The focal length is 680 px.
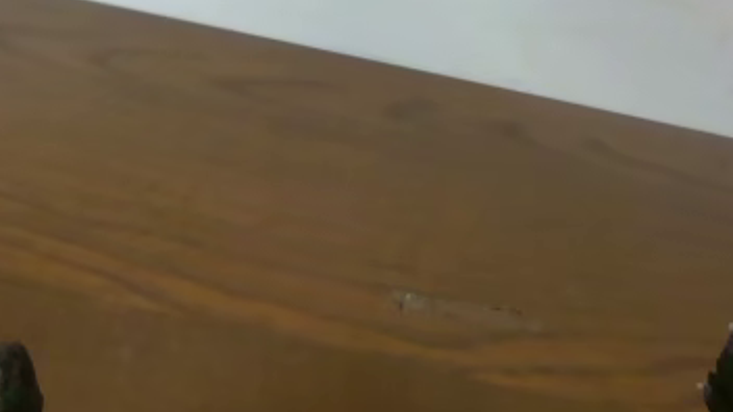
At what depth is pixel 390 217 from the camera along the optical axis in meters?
0.42

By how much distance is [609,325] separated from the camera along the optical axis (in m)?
0.38

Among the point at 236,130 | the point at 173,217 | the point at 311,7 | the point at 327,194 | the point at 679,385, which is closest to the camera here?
the point at 679,385

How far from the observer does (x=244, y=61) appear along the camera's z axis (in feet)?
1.85

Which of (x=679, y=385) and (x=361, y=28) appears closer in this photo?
(x=679, y=385)

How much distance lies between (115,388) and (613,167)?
1.316ft

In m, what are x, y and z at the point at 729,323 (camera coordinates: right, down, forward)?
(0.212, 0.068, 0.401)

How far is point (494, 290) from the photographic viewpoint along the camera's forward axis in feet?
1.27

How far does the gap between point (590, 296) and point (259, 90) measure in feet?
0.94

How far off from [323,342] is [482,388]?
0.256 ft

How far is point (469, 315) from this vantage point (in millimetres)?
365

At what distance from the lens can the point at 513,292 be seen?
0.39m

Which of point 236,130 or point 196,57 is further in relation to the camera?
point 196,57

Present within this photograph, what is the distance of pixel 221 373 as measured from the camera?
0.30 meters

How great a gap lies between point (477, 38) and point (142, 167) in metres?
0.33

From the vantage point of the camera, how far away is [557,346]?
35.9 centimetres

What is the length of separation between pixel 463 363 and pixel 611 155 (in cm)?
29.0

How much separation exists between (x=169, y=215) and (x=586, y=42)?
15.78 inches

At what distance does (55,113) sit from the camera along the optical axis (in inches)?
17.57

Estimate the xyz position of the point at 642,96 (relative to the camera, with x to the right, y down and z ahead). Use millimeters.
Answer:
(254, -101, 617)

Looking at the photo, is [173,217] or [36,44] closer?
[173,217]

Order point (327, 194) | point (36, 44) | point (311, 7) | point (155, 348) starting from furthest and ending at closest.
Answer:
point (311, 7) → point (36, 44) → point (327, 194) → point (155, 348)

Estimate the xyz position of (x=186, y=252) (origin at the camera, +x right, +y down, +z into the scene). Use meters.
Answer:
(-0.096, 0.025, 0.363)
